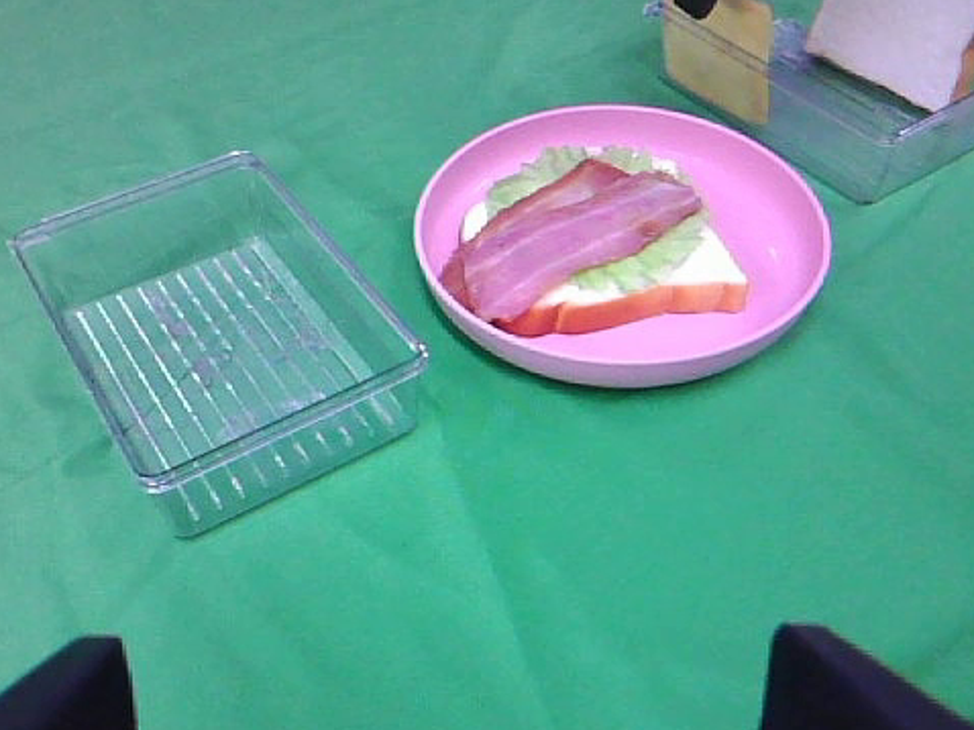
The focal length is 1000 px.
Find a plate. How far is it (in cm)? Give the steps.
Location: (767, 215)
Endpoints: (416, 245), (830, 245)
Apparent span = 830 − 416 = 414 px
Physical span ≈ 20.8 cm
Distance from the camera = focal length × physical span / apparent span = 1000 × 20.8 / 414 = 50.2 cm
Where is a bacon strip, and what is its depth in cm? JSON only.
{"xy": [518, 262], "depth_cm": 50.4}
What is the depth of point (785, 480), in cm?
44.8
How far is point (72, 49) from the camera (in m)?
0.713
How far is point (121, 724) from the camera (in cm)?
11.6
